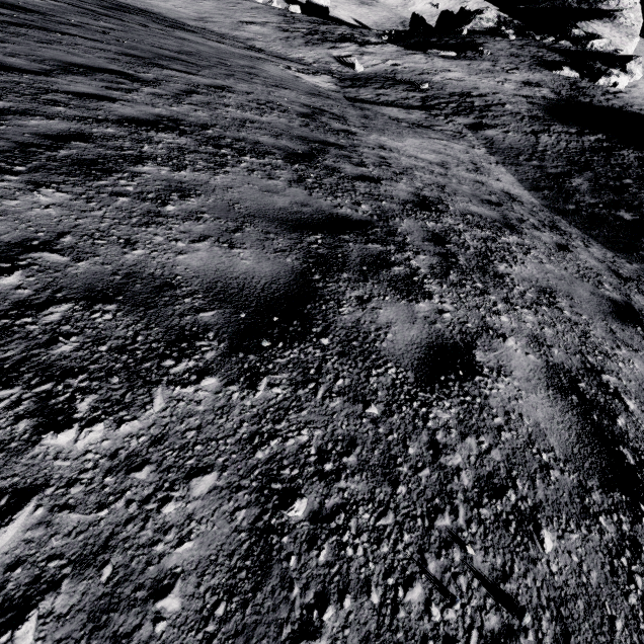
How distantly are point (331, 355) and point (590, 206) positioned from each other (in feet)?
43.8

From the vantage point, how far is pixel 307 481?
4.27 ft

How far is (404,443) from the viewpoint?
1569 millimetres

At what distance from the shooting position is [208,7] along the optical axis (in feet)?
78.9

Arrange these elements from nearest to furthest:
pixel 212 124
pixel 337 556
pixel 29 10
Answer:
pixel 337 556 < pixel 212 124 < pixel 29 10

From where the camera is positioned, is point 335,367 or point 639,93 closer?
point 335,367

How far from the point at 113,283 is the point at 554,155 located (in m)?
18.8

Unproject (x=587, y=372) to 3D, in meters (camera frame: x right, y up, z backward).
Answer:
(2.16, -0.41, -2.63)

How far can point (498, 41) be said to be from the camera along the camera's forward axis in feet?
124

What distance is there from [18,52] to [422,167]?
793 cm

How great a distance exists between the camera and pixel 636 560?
1429 mm

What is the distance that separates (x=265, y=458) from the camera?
1.33 m

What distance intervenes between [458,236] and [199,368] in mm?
4007

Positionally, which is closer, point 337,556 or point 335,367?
point 337,556

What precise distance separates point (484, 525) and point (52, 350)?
2.01 m

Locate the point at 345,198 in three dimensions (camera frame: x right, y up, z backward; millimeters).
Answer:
(314, 1612, -4240)

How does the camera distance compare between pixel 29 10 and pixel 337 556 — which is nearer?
pixel 337 556

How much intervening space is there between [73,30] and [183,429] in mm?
11476

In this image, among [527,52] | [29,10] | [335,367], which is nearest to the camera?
[335,367]

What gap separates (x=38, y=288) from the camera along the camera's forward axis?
1.68 meters

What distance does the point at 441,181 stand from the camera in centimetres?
741

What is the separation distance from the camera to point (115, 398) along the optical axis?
53.0 inches

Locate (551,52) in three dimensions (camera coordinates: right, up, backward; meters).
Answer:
(25.70, 30.21, -36.10)
